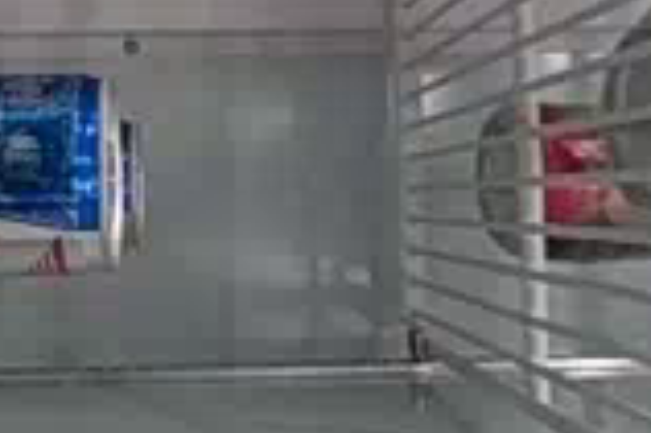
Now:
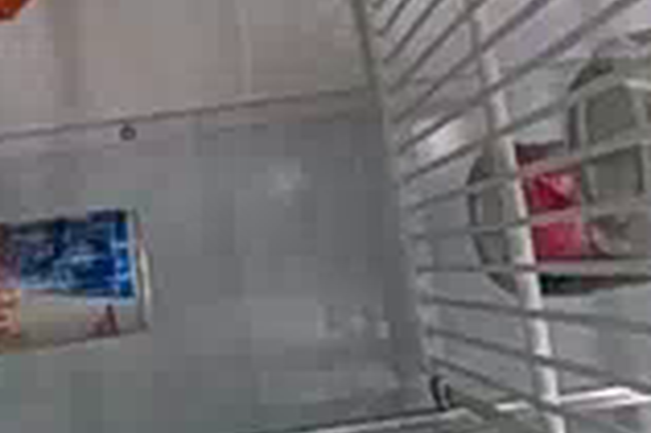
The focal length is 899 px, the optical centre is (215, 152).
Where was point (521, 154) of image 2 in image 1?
[544, 113]
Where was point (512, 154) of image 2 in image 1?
[535, 112]
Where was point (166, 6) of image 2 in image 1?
out of view
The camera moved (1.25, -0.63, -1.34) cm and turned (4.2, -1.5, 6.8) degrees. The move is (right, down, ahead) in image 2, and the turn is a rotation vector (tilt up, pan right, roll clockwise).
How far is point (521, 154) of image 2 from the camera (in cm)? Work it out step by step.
Same point in image 1: (544, 113)
Lens distortion: small
Corrected for the turn = (544, 113) rotated by (-4.2, 1.5, -6.8) degrees = (567, 138)
Parallax in x = 567 - 521 = 46 px
Pixels from centre = 567 - 215 = 352 px
Depth = (focal length · move right - pixels from centre · move ahead) / parallax = (899 · 1.25 - 352 · (-1.34)) / 46 = (1123.75 - (-471.68)) / 46 = 1595.43 / 46 = 34.7 cm
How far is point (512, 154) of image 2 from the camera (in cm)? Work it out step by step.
Same point in image 1: (535, 112)
Lens distortion: small
Corrected for the turn = (535, 112) rotated by (-4.2, 1.5, -6.8) degrees = (558, 138)
Parallax in x = 558 - 512 = 46 px
Pixels from centre = 558 - 215 = 343 px
Depth = (focal length · move right - pixels from centre · move ahead) / parallax = (899 · 1.25 - 343 · (-1.34)) / 46 = (1123.75 - (-459.62)) / 46 = 1583.37 / 46 = 34.4 cm
